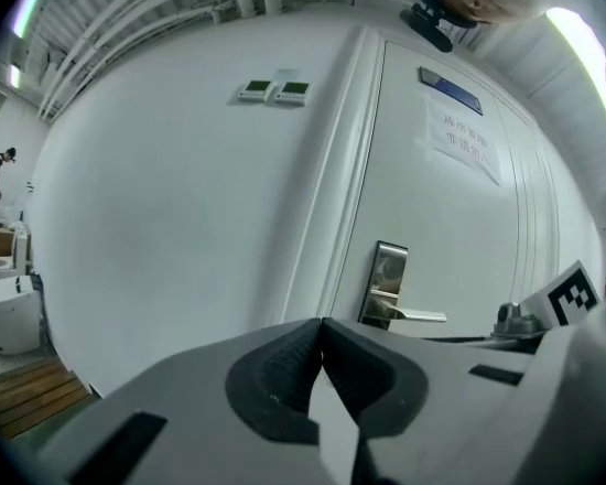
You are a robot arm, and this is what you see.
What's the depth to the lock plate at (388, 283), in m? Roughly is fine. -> Approx. 0.30 meters
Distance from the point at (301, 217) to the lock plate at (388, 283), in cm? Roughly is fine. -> Approx. 22 centimeters
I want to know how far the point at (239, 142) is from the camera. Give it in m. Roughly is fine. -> Approx. 0.35 meters
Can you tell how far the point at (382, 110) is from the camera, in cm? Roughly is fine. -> Approx. 34 centimeters
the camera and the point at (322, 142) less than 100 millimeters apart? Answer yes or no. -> No
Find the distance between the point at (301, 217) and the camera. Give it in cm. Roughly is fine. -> Approx. 30 centimeters
